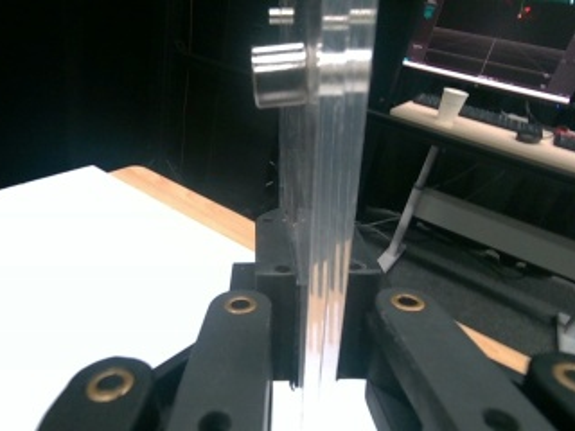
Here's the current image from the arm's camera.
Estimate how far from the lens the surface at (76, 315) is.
15.4 in
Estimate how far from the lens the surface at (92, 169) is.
26.2 in
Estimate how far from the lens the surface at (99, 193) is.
23.8 in
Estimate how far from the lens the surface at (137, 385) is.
2.0 in
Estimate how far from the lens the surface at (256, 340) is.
2.4 in
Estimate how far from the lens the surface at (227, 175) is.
69.0 in
